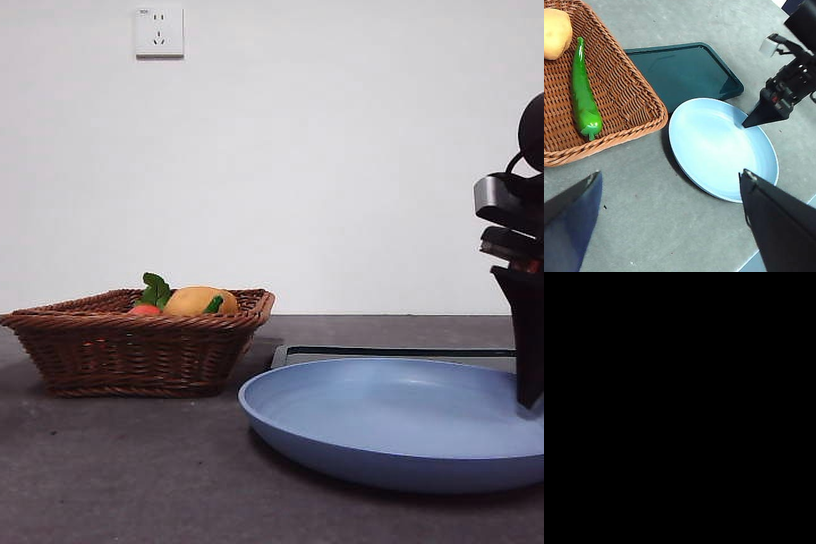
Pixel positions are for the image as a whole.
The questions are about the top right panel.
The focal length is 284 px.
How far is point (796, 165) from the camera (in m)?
0.537
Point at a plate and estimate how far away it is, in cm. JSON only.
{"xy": [724, 150], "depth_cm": 48.7}
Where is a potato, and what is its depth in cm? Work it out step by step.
Location: (549, 32)
Edge pixels: (547, 59), (551, 8)
Span in pixels = √((551 − 547)² + (59 − 8)²) = 51 px
Physical span ≈ 8.0 cm
Distance = focal length × physical span ÷ span in pixels = 284 × 8.0 ÷ 51 = 44.5 cm
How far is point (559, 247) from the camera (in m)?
0.092
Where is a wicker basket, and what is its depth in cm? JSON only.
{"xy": [649, 122], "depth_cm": 37.7}
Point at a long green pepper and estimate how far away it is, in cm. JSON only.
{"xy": [584, 91], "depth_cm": 39.7}
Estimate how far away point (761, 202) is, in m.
0.109
